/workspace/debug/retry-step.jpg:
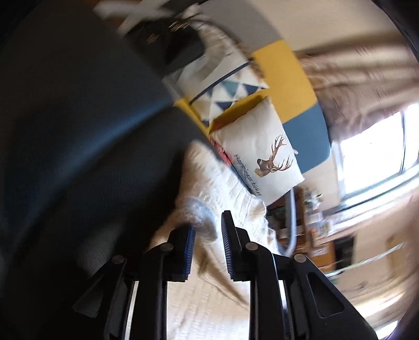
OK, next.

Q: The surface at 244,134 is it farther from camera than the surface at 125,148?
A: yes
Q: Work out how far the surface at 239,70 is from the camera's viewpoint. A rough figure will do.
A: roughly 51 centimetres
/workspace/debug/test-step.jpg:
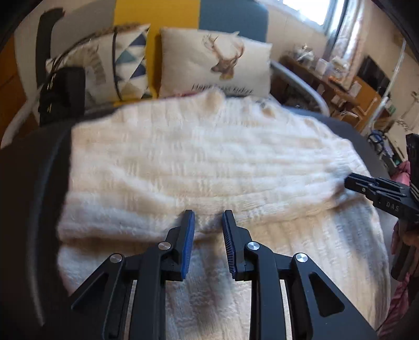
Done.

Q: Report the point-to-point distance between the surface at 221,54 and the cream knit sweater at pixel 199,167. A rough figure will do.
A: roughly 59 centimetres
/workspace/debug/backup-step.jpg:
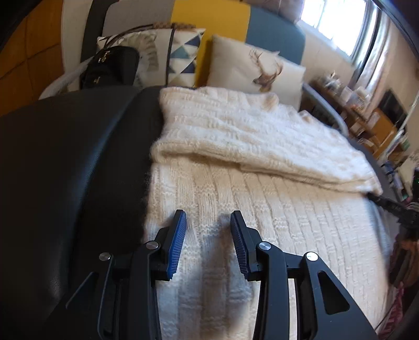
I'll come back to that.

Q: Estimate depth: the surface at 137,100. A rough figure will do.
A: roughly 23 centimetres
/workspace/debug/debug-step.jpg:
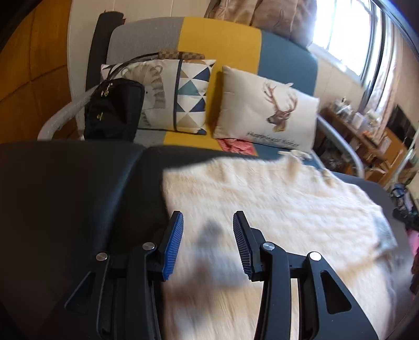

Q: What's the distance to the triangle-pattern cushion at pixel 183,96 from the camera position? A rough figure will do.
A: roughly 54 centimetres
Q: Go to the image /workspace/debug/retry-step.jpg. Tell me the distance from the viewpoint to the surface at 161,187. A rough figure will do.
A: roughly 18 centimetres
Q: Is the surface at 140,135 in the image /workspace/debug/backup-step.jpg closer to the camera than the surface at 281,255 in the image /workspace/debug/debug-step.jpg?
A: no
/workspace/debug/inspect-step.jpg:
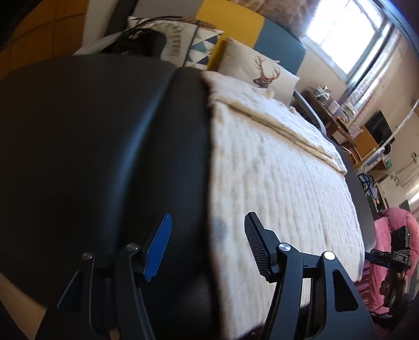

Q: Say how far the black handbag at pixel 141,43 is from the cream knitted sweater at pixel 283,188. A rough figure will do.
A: roughly 75 centimetres
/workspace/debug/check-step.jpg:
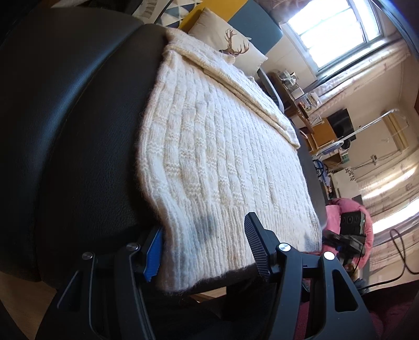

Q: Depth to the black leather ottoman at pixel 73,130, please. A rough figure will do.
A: roughly 10 centimetres
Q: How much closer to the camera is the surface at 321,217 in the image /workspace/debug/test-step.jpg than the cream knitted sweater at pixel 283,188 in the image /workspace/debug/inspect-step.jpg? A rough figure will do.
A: 6 centimetres
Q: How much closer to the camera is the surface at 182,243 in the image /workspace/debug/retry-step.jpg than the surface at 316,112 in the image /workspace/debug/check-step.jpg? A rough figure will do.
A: 126 centimetres
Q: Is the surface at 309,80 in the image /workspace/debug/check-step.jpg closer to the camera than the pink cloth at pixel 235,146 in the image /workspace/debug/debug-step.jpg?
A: no
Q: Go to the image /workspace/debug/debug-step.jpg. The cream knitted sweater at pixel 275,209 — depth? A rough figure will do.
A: roughly 17 centimetres
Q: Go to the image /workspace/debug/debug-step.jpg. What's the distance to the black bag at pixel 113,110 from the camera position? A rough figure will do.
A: roughly 46 centimetres
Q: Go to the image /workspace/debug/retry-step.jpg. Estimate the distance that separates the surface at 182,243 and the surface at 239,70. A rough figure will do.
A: roughly 62 centimetres
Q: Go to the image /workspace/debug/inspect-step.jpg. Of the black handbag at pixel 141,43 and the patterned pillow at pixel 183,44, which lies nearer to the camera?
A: the black handbag
